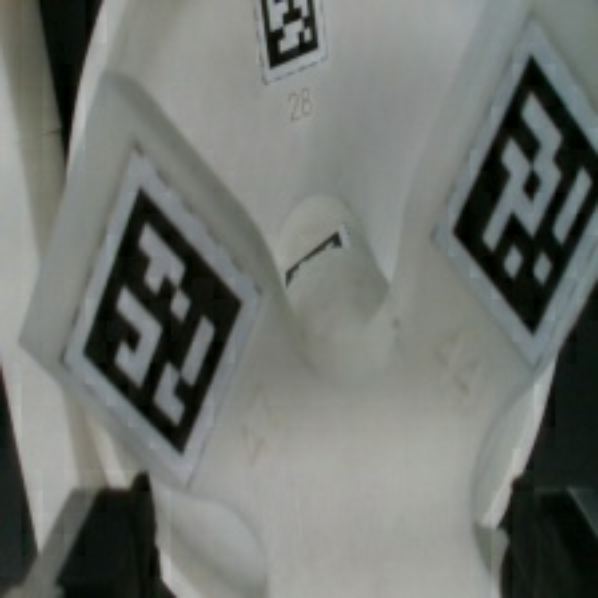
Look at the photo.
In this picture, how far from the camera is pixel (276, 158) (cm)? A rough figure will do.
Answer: 18
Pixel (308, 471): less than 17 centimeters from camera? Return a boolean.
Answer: True
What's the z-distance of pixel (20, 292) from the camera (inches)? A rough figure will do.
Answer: 6
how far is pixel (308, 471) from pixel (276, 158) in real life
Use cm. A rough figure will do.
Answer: 11
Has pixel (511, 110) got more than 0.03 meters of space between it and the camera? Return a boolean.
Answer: True
